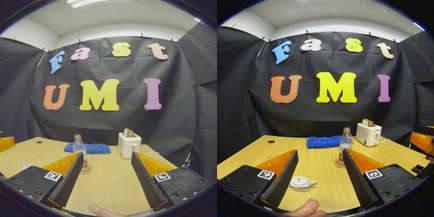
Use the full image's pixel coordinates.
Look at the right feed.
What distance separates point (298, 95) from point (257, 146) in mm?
573

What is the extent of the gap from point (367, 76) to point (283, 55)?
87.1cm

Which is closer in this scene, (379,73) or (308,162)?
(308,162)

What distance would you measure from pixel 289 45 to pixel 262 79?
52.6 cm

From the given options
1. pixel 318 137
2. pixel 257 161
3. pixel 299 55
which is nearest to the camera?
pixel 257 161

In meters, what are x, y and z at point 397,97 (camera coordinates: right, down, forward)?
(0.698, -0.128, 0.739)

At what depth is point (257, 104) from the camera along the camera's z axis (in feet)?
2.45

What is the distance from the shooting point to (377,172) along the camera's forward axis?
0.06m

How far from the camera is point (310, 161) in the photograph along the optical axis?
432 mm

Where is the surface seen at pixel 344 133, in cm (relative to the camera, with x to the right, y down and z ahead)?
(7.8, 11.9, 38.5)

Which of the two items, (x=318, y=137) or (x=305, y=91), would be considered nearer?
(x=318, y=137)

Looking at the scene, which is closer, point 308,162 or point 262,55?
point 308,162

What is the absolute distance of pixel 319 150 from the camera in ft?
1.83

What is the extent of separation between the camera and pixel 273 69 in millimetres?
793

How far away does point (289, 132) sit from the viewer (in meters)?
0.78

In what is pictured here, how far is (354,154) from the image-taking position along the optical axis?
0.395 feet

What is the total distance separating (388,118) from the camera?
0.75 metres

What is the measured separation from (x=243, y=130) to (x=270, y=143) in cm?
39.1

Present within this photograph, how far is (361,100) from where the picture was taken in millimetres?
783

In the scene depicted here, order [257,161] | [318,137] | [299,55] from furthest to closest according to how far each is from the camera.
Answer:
[299,55] > [318,137] > [257,161]

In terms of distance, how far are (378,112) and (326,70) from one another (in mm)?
633

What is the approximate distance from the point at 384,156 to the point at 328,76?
0.80 m

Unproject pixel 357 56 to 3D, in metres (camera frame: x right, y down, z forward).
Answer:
(0.313, -0.567, 0.778)
